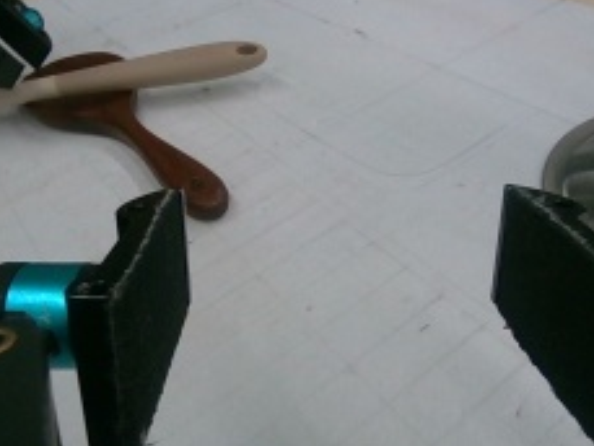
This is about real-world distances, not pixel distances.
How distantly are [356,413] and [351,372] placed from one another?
1.6cm

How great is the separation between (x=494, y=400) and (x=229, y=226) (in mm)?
135

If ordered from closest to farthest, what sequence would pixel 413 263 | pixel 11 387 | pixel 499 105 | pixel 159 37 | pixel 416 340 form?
1. pixel 11 387
2. pixel 416 340
3. pixel 413 263
4. pixel 499 105
5. pixel 159 37

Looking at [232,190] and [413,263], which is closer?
[413,263]

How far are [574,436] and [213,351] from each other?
0.408ft

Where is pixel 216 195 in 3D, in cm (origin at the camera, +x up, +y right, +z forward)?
(1.3, -3.8, 26.3)

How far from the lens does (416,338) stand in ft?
0.683

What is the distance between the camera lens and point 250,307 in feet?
0.748

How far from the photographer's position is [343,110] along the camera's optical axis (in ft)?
1.068

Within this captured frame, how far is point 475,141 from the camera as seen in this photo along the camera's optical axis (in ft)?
0.948

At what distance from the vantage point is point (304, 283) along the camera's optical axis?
234 millimetres

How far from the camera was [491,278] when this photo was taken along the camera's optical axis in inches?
8.84

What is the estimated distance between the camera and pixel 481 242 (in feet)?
0.783

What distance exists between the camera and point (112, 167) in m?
0.311

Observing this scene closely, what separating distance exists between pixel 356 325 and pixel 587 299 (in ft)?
0.463

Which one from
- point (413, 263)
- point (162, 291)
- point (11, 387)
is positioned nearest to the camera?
point (11, 387)

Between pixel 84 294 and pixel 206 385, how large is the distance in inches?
5.64

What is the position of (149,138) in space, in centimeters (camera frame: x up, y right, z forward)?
(4.6, -8.0, 30.4)

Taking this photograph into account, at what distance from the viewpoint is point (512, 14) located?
15.32 inches

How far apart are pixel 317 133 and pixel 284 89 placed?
0.055 metres

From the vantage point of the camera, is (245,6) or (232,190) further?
(245,6)

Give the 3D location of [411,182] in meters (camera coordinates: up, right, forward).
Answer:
(0.019, 0.055, 0.272)

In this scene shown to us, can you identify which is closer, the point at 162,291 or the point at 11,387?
the point at 11,387
